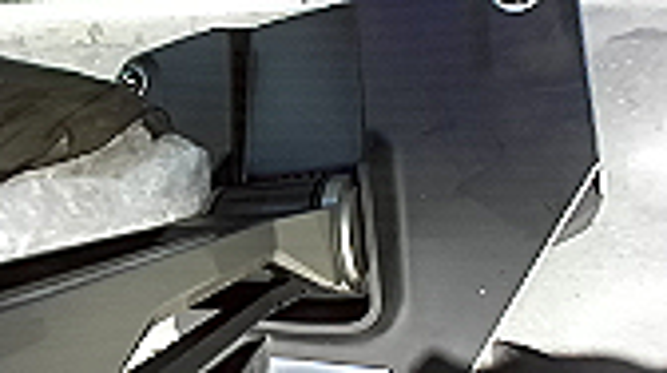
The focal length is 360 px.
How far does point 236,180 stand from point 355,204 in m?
0.202

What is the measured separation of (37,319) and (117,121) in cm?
19.2

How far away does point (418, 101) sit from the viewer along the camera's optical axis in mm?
389

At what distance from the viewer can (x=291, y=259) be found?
0.291 meters

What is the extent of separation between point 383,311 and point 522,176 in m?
0.201

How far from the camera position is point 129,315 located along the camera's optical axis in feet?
0.513

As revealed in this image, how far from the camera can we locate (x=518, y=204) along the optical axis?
1.173ft

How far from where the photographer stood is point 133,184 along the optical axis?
11.63 inches

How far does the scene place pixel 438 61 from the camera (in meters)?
0.383

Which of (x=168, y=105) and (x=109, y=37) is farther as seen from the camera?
(x=109, y=37)

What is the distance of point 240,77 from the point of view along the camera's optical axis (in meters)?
0.504

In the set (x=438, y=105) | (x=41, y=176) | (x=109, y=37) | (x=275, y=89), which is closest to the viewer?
(x=41, y=176)

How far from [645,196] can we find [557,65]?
0.344 meters

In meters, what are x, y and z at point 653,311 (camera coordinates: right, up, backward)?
(0.490, -0.192, -0.546)

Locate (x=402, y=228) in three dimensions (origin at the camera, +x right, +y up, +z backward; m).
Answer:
(0.076, -0.045, -0.386)

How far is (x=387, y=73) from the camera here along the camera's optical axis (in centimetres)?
40.0

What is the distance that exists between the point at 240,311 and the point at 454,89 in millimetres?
301

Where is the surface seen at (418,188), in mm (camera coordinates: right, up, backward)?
(92, -2, -384)

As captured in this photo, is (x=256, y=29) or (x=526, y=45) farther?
(x=256, y=29)

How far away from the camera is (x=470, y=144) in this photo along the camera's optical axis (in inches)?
14.69

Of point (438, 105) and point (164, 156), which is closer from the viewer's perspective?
point (164, 156)

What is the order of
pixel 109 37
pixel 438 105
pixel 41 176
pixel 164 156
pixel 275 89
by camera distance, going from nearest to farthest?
1. pixel 41 176
2. pixel 164 156
3. pixel 438 105
4. pixel 275 89
5. pixel 109 37

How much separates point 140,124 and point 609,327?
2.377ft
